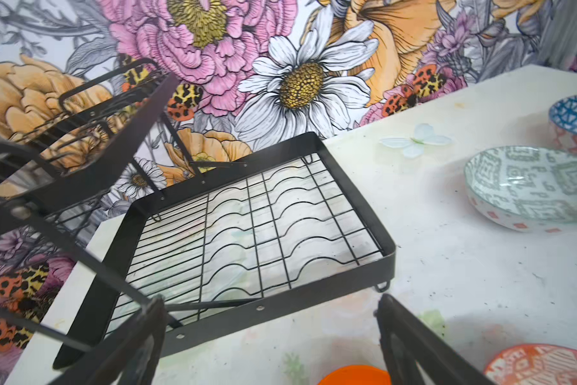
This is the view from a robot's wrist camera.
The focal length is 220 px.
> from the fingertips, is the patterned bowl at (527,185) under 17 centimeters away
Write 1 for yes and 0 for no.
0
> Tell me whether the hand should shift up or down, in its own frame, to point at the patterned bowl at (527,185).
You'd move down.
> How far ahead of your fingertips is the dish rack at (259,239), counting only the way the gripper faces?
21 centimeters in the pointing direction.
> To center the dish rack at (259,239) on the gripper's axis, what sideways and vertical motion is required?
You'd move 2 centimeters left and 14 centimeters down.
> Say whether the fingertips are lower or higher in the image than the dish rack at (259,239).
In the image, the fingertips appear lower than the dish rack at (259,239).
